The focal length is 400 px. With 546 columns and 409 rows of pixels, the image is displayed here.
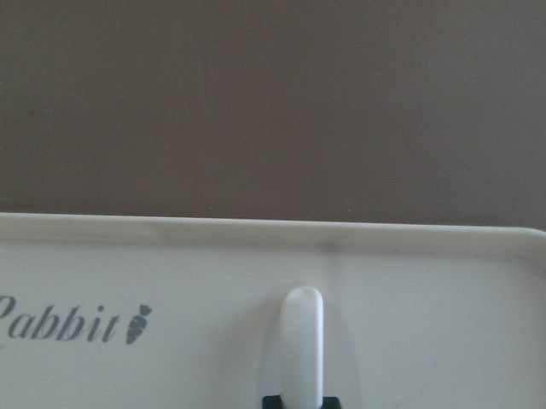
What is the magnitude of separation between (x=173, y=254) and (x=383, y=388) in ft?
0.348

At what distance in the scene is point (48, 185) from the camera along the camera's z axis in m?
0.191

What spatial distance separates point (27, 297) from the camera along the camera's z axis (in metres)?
0.175

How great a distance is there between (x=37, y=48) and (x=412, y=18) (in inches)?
7.85

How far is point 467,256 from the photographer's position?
17.5 cm

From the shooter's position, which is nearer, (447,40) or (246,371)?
(246,371)

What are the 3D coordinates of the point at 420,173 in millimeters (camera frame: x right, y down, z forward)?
(69, -16, 188)

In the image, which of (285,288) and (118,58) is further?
(118,58)

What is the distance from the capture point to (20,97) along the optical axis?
0.203m

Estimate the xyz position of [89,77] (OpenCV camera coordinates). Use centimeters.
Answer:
(-9.5, -6.7, 20.5)

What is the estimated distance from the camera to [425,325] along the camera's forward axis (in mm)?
169

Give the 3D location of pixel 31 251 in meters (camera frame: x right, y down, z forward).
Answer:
(-0.110, 0.021, 0.180)

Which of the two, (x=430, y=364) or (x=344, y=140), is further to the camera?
(x=344, y=140)

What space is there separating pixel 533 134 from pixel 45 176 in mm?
237

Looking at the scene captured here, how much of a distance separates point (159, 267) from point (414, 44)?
0.553ft

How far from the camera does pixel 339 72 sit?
202mm

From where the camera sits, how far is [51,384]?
0.166m

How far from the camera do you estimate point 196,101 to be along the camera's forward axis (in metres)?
0.200

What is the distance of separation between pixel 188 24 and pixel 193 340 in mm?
160

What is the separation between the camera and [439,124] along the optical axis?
19.4cm
